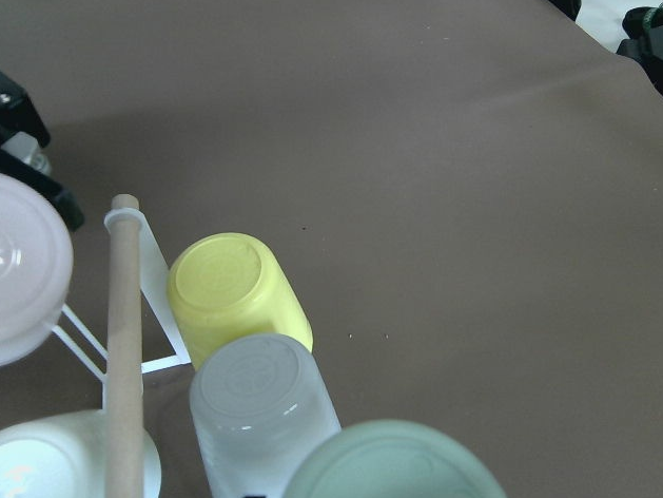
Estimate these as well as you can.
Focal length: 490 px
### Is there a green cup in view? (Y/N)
Y

